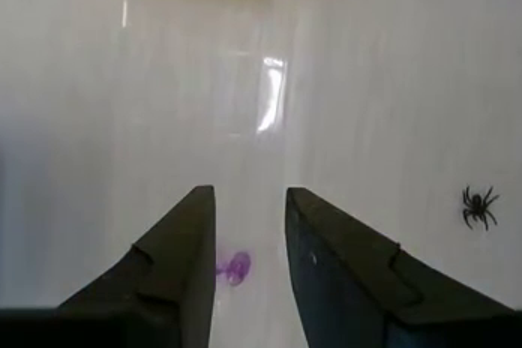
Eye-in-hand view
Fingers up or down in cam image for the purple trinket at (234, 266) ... Down
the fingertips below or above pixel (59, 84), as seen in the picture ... Below
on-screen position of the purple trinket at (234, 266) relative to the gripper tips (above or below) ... Below
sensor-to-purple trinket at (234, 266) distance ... 13.8 inches
